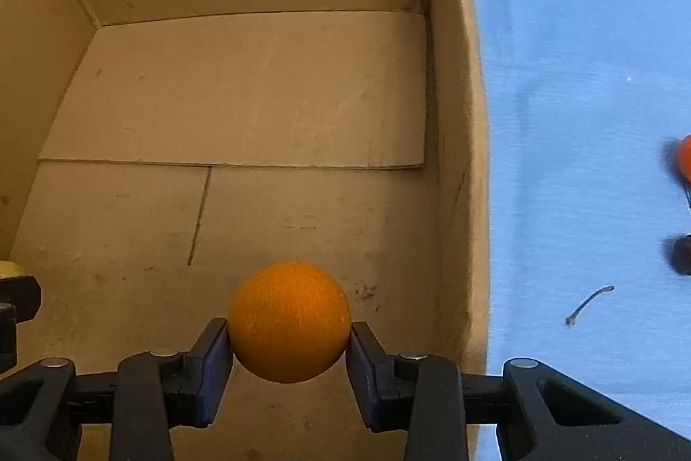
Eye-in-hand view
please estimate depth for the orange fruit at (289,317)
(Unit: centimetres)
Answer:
12.7
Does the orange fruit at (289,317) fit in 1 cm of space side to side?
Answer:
no
